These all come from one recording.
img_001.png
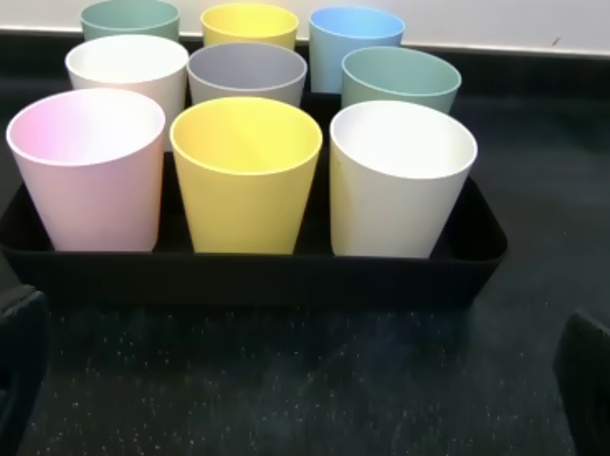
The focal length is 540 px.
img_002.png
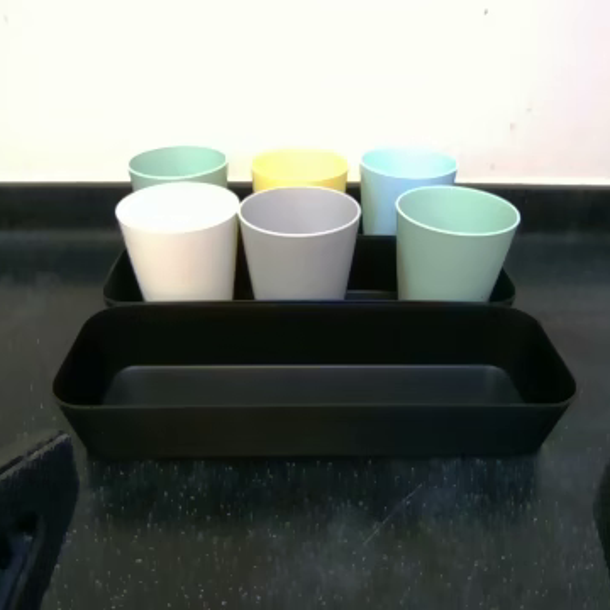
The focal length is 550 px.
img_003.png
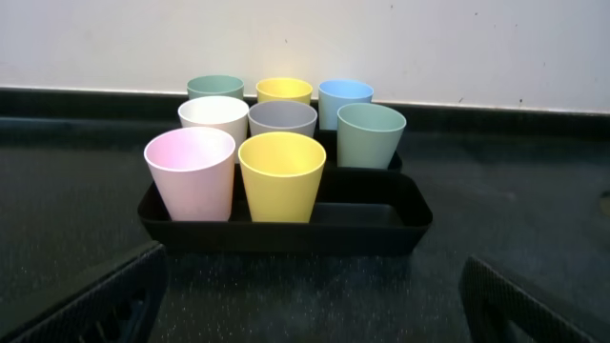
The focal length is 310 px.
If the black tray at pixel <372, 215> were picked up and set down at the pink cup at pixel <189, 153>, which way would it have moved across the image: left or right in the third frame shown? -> left
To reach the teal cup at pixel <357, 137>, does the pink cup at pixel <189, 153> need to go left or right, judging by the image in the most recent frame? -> right
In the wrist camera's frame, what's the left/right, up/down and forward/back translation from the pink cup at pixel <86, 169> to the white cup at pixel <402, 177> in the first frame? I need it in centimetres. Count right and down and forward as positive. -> [14.1, 0.4, -0.5]
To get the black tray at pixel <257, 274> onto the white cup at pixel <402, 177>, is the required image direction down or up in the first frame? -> up
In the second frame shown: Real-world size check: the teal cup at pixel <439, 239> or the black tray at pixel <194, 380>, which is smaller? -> teal cup
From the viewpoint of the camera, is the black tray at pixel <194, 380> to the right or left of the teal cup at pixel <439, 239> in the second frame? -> left
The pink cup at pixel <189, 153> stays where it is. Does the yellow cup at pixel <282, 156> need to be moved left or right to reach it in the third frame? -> left
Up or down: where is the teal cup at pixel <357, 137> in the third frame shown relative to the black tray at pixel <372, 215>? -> up
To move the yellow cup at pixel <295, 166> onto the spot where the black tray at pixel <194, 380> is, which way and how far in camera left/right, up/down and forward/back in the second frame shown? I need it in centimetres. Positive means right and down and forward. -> [-5.9, 15.1, -8.8]
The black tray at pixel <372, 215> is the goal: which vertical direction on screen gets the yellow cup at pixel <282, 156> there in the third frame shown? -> down
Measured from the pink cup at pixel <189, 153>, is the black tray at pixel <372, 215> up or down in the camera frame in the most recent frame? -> down
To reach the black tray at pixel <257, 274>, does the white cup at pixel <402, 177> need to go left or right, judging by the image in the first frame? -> left
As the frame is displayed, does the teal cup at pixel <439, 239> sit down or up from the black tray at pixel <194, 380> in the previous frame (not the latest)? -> up
